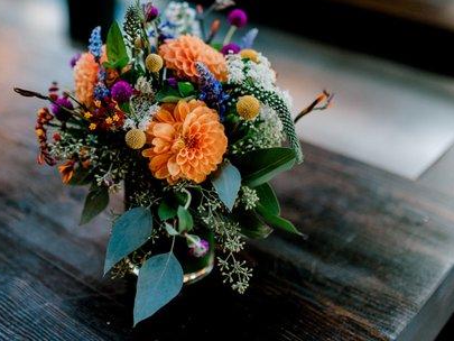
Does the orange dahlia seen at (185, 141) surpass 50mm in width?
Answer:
Yes.
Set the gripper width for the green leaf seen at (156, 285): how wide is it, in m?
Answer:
Looks like 0.042m.
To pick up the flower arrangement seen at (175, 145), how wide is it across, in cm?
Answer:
It measures about 29.7cm.
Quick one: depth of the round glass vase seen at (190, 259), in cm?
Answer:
It's 117.8cm away.
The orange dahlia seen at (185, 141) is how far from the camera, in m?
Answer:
The orange dahlia seen at (185, 141) sits about 1.050m away.
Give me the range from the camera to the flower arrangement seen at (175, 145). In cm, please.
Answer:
Estimated at 104.5cm.
